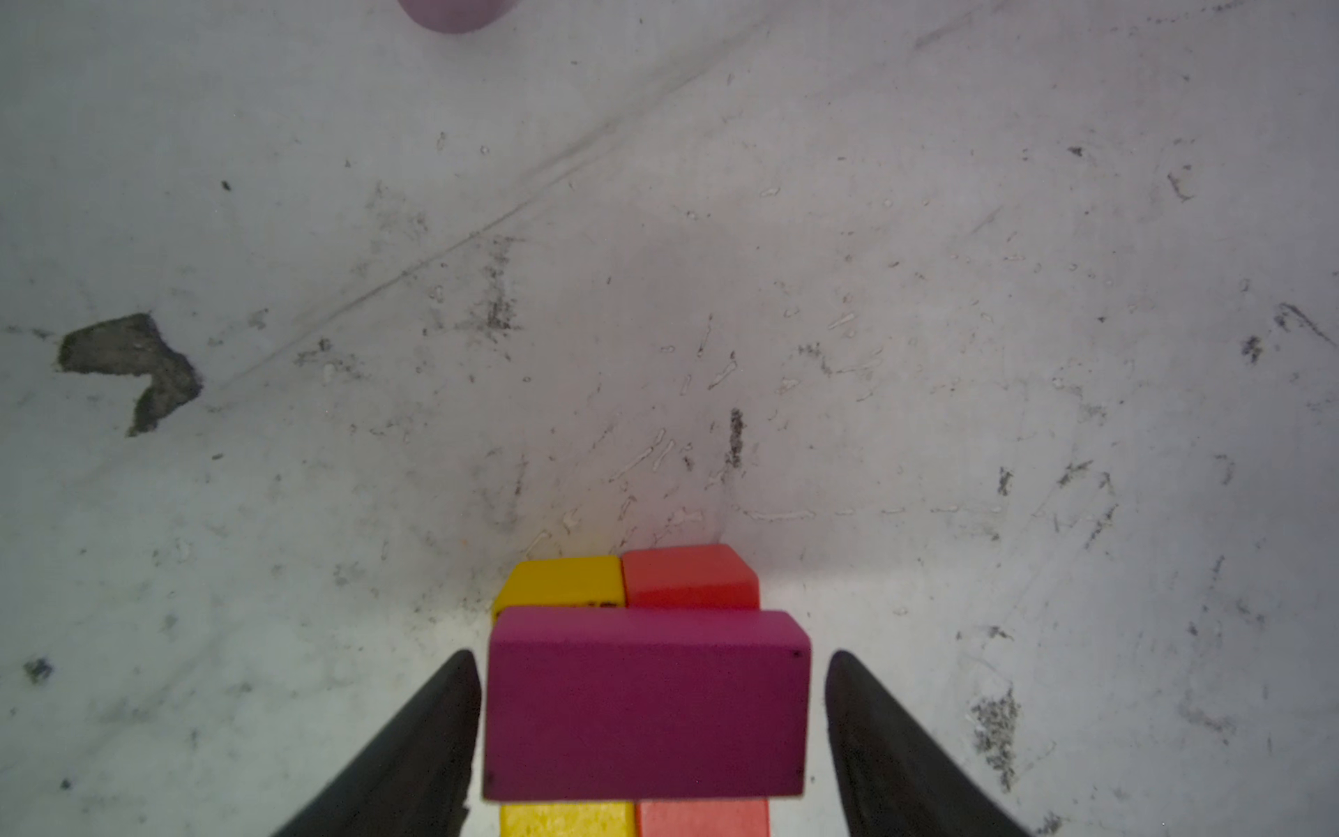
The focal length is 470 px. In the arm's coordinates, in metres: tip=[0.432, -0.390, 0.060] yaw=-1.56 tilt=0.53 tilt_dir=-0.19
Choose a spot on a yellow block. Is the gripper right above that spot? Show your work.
Yellow block: pixel (565, 582)
Spot straight below the gripper: (653, 685)
Gap right in the image ≈ -0.019 m
Gap up in the image ≈ 0.015 m
Image right, in the arm's axes = (cos(yaw), sin(yaw)) = (cos(-1.56), sin(-1.56)) = (0.011, -1.000)
Image up, in the arm's axes = (-sin(yaw), cos(yaw)) = (1.000, 0.011)
Move = gap right × image right + gap up × image up = -0.019 × (0.011, -1.000) + 0.015 × (1.000, 0.011) = (0.015, 0.019) m
New position = tip + move = (0.432, -0.390) + (0.015, 0.019) = (0.447, -0.371) m
Distance to move = √(0.015² + 0.019²) = 0.024 m
Lined up (within 0.02 m)? 0.024 ≥ 0.02, so no
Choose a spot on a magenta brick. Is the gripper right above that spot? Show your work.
Magenta brick: pixel (639, 704)
Spot straight below the gripper: (653, 685)
Gap right in the image ≈ -0.004 m
Gap up in the image ≈ 0.000 m
Image right, in the arm's axes = (cos(yaw), sin(yaw)) = (cos(-1.56), sin(-1.56)) = (0.011, -1.000)
Image up, in the arm's axes = (-sin(yaw), cos(yaw)) = (1.000, 0.011)
Move = gap right × image right + gap up × image up = -0.004 × (0.011, -1.000) + 0.000 × (1.000, 0.011) = (0.000, 0.004) m
New position = tip + move = (0.432, -0.390) + (0.000, 0.004) = (0.432, -0.386) m
Distance to move = √(0.000² + 0.004²) = 0.004 m
Lined up (within 0.02 m)? 0.004 < 0.02, so yes
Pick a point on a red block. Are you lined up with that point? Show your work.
Red block: pixel (685, 577)
Spot straight below the gripper: (653, 685)
Gap right in the image ≈ 0.009 m
Gap up in the image ≈ 0.017 m
Image right, in the arm's axes = (cos(yaw), sin(yaw)) = (cos(-1.56), sin(-1.56)) = (0.011, -1.000)
Image up, in the arm's axes = (-sin(yaw), cos(yaw)) = (1.000, 0.011)
Move = gap right × image right + gap up × image up = 0.009 × (0.011, -1.000) + 0.017 × (1.000, 0.011) = (0.017, -0.009) m
New position = tip + move = (0.432, -0.390) + (0.017, -0.009) = (0.449, -0.399) m
Distance to move = √(0.017² + (-0.009)²) = 0.019 m
Lined up (within 0.02 m)? 0.019 < 0.02, so yes
